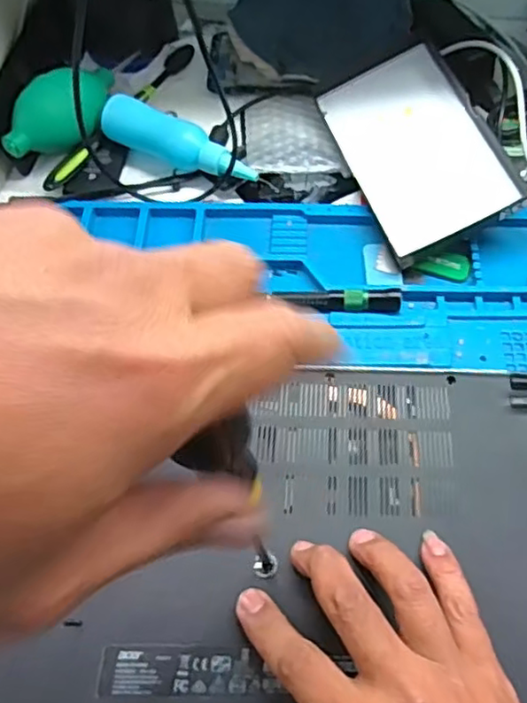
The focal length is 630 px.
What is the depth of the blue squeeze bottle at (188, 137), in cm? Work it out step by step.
Edge pixels: (101, 111), (257, 177)
True size ≈ 12.7 cm
Size in the image = sqrt((257 - 101)^2 + (177 - 111)^2) = 169 px
Depth = focal length * true size / size in the image = 630 * 12.7 / 169 = 47.3 cm
